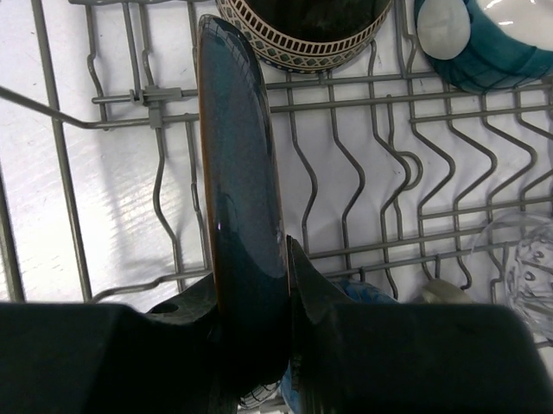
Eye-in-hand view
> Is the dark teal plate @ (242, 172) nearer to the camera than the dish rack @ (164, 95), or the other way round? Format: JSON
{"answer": "dark teal plate"}
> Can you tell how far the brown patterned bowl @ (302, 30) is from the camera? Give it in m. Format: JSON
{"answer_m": 0.181}
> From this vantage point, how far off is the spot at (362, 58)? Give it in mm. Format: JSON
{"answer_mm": 234}
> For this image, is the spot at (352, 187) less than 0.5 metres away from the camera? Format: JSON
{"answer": true}
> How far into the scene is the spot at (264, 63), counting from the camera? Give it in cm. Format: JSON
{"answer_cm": 22.3}
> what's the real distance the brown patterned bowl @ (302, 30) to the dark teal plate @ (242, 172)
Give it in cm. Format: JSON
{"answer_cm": 13.3}
